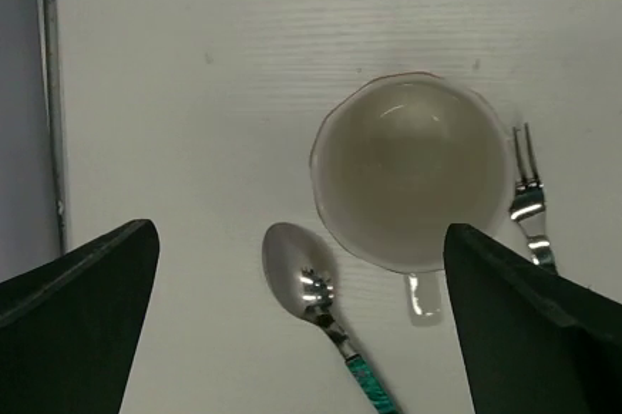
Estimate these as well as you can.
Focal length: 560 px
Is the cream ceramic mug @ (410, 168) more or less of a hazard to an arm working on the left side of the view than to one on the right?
less
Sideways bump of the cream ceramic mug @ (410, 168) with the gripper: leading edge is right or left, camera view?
right
